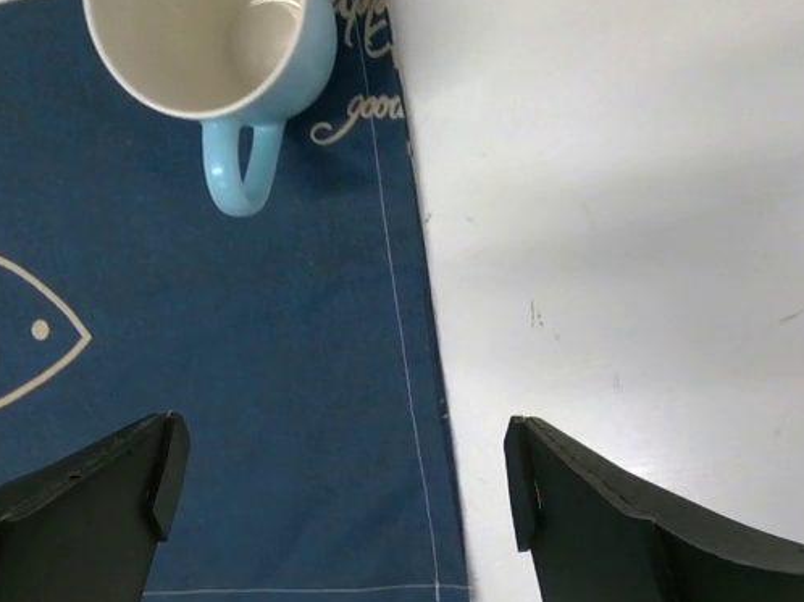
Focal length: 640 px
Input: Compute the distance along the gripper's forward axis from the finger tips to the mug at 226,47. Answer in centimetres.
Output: Around 22.9 centimetres forward.
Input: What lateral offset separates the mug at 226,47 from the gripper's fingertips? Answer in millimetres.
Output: Maybe 65 millimetres to the left.
